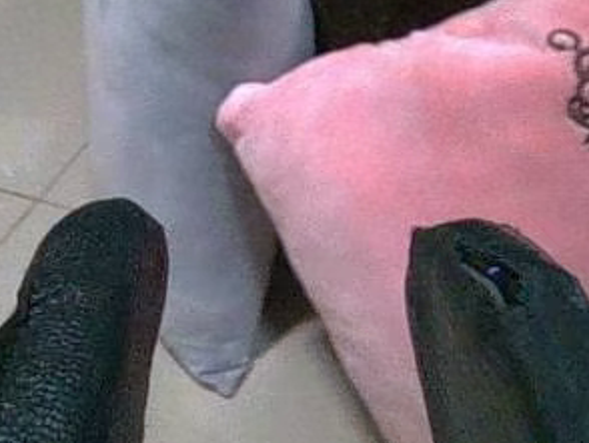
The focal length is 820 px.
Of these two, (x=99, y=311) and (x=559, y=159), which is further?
(x=559, y=159)

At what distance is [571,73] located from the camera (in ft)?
1.210

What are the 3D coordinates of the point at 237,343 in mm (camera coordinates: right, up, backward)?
(-46, -98, -658)

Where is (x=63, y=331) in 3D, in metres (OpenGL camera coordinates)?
(-0.020, -0.009, -0.068)

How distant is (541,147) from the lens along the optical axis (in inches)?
14.93

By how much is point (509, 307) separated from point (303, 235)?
393mm

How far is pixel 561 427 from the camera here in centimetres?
6.6

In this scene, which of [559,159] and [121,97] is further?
[121,97]

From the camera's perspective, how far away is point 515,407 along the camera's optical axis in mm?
72

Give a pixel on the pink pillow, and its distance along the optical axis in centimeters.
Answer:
(529, 165), 38.4 centimeters

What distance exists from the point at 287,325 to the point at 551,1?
40.2 centimetres

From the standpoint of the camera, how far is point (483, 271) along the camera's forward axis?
0.283ft

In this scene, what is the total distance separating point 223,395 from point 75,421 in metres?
0.625

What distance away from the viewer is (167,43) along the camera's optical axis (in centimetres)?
51.0

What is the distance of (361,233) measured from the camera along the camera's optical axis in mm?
437

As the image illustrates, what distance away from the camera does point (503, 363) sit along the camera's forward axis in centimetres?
7.5

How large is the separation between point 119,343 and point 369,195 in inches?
14.27

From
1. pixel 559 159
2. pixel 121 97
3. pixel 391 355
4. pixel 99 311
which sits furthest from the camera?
pixel 121 97
